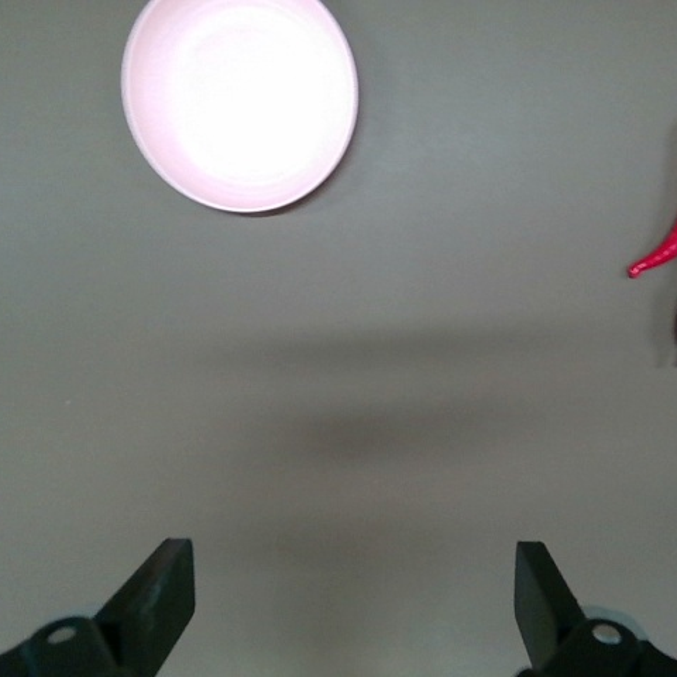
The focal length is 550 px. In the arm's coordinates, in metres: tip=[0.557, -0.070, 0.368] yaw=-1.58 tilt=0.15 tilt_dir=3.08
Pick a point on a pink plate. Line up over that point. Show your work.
Pink plate: pixel (240, 88)
Where the gripper would land: (382, 318)
Gap right in the picture: about -0.120 m
Gap up in the picture: about 0.209 m
Picture right, in the arm's axes = (cos(yaw), sin(yaw)) = (cos(-1.58), sin(-1.58)) = (-0.009, -1.000)
Picture up, in the arm's axes = (-sin(yaw), cos(yaw)) = (1.000, -0.009)
Move = gap right * picture right + gap up * picture up = -0.120 * (-0.009, -1.000) + 0.209 * (1.000, -0.009) = (0.210, 0.118) m
Goal = tip + move = (0.557, -0.070) + (0.210, 0.118) = (0.767, 0.048) m
Length of the move = sqrt(0.210^2 + 0.118^2) = 0.241 m
Already lined up (within 0.02 m)? 0.241 >= 0.02, so no
